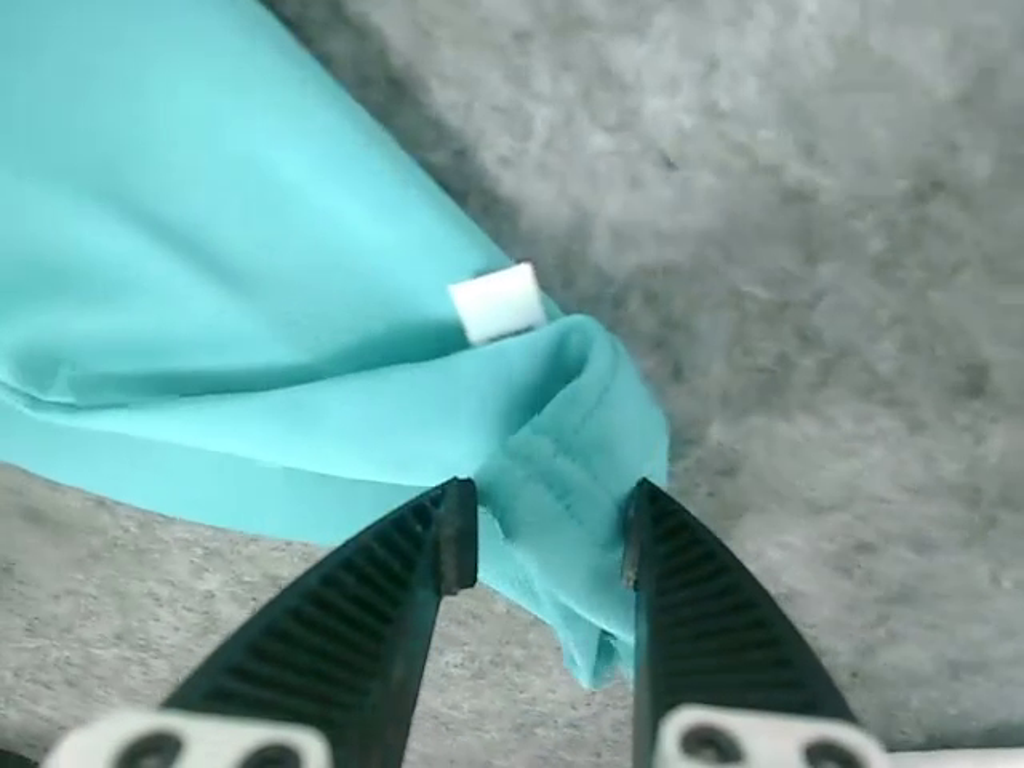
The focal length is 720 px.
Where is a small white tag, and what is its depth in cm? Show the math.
Pixel: (496, 301)
Edge pixels: (458, 317), (539, 291)
Apparent span = √((539 - 458)² + (317 - 291)²) = 85 px
Real span ≈ 1.5 cm
Depth = focal length · real span / apparent span = 720 · 1.5 / 85 = 12.7 cm
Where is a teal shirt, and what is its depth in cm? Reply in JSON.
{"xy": [240, 288], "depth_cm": 12.6}
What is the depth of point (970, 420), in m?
0.143
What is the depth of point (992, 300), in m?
0.129
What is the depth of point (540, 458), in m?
0.122
